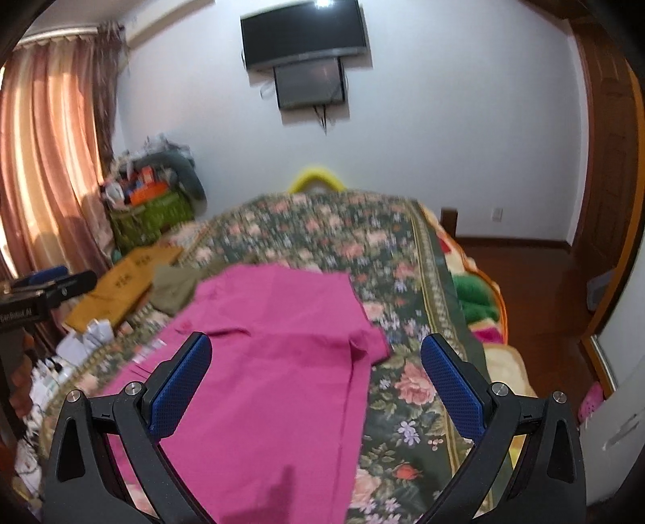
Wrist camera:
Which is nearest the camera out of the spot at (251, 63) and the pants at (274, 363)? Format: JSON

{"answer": "pants at (274, 363)"}

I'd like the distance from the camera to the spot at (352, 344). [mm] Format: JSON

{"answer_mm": 299}

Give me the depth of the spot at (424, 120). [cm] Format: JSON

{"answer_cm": 121.0}

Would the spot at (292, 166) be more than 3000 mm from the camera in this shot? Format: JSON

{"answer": false}

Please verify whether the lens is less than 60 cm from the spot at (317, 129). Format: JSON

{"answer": false}

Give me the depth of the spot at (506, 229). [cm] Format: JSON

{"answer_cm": 144.8}

